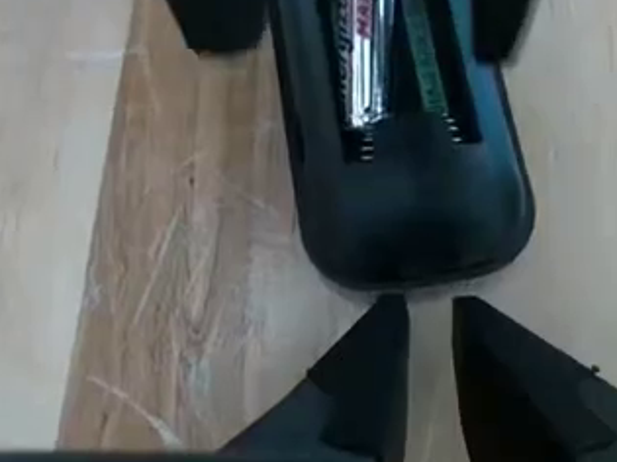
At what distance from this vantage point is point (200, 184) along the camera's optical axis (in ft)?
0.452

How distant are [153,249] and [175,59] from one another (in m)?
0.045

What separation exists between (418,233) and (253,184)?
0.133 ft

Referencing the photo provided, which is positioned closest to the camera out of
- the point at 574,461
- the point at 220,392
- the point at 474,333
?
the point at 574,461

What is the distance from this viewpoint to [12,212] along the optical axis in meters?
0.142

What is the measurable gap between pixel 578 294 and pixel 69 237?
0.104 m

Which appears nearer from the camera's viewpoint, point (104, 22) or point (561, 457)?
point (561, 457)

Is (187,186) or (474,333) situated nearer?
(474,333)

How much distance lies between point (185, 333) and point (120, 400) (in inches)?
0.68

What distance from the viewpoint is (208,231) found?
0.440 feet

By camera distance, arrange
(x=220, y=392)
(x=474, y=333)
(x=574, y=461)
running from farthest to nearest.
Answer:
(x=220, y=392), (x=474, y=333), (x=574, y=461)

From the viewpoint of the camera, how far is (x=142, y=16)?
15.3 centimetres

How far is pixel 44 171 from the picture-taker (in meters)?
0.143

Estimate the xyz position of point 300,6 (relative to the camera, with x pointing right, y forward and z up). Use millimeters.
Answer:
(-1, 122, 43)

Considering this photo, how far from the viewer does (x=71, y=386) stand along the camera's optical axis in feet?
0.424

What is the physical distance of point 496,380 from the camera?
7.8 cm

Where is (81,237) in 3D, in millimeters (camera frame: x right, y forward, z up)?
(-47, 138, -1)

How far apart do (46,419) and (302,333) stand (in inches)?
2.04

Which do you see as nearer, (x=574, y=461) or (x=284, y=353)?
(x=574, y=461)

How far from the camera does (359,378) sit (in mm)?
74

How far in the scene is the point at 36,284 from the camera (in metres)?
0.136

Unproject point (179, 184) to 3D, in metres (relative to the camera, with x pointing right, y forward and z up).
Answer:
(-0.027, 0.138, 0.010)
